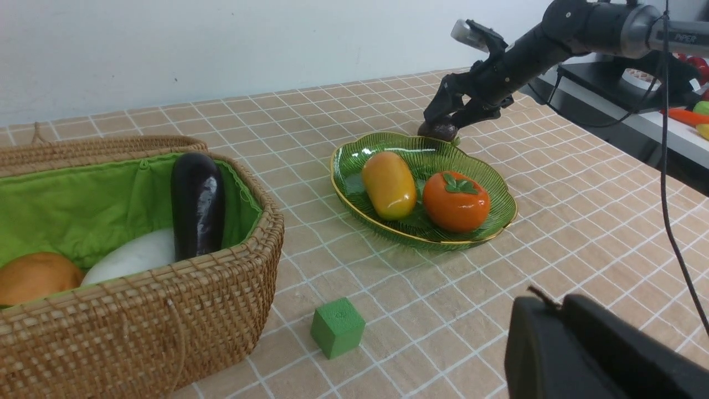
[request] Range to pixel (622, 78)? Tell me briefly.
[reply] The estimated depth of pixel (622, 78) from the camera is 135.8 centimeters.
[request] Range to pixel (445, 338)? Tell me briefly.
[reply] The estimated depth of pixel (445, 338) from the camera is 51.8 centimeters.
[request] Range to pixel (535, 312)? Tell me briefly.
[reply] The estimated depth of pixel (535, 312) from the camera is 10.3 centimeters.
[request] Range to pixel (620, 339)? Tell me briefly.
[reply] The estimated depth of pixel (620, 339) from the camera is 9.2 centimeters.
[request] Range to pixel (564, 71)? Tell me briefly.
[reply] The estimated depth of pixel (564, 71) from the camera is 133.8 centimeters.
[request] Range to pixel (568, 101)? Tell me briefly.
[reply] The estimated depth of pixel (568, 101) from the camera is 134.9 centimeters.
